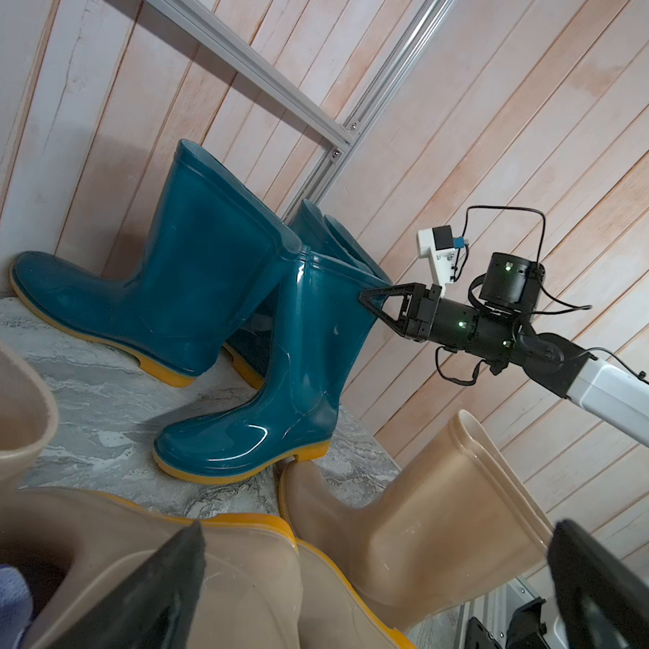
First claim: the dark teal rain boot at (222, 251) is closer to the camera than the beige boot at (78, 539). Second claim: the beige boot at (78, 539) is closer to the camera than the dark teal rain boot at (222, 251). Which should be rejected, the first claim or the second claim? the first claim
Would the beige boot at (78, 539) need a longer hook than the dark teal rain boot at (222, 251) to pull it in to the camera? no
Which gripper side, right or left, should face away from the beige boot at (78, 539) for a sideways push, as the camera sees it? right
